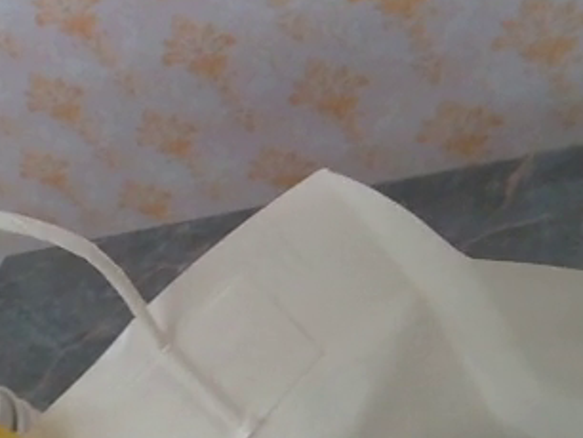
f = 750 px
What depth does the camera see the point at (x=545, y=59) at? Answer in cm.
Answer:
48.4 cm
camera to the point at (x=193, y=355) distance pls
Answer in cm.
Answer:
21.9 cm
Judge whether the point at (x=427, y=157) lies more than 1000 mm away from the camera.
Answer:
Nope
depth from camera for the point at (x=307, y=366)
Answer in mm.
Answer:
221 mm
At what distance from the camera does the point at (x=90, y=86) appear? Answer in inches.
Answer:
22.6 in
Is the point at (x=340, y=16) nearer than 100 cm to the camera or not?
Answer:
Yep
